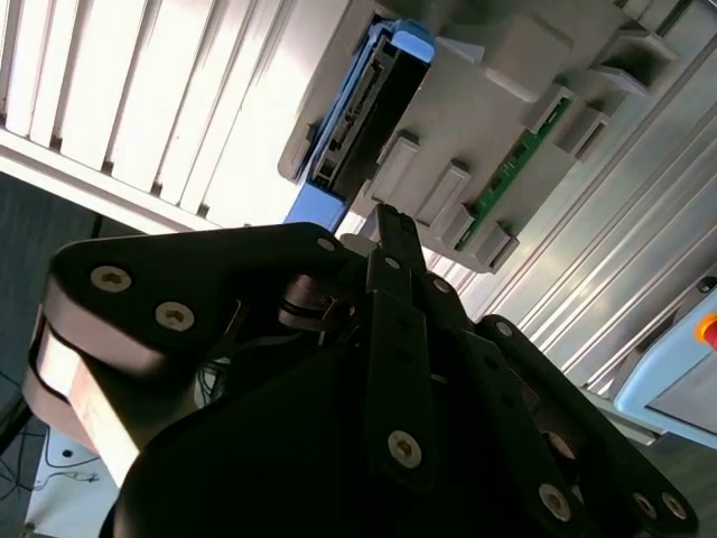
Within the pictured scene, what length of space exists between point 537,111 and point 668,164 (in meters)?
0.136

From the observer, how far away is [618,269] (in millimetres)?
411

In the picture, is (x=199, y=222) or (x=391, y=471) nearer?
(x=391, y=471)

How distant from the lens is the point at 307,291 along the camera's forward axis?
109 mm

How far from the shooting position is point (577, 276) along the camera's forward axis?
16.24 inches

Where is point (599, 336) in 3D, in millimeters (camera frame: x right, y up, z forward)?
(248, -72, 451)

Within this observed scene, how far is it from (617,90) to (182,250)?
0.349 m

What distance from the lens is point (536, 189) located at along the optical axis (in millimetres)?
362

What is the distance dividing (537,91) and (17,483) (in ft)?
7.277

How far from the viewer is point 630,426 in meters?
0.515

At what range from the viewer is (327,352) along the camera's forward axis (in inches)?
3.45

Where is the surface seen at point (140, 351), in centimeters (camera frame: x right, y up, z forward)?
(-3.4, -1.3, 6.8)

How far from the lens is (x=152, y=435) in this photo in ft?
0.218

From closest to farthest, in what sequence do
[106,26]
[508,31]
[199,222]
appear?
[508,31]
[106,26]
[199,222]

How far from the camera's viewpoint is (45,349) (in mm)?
79

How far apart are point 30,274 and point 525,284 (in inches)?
59.05

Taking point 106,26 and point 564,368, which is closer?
point 106,26

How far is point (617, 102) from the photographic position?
328mm

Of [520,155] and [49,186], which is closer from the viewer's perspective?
[520,155]

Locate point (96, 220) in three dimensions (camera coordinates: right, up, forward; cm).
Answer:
(-71.7, 12.8, 121.0)

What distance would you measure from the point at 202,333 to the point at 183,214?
32.9 cm

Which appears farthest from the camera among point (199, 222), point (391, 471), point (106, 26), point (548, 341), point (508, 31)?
point (548, 341)

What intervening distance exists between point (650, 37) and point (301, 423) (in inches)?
12.89
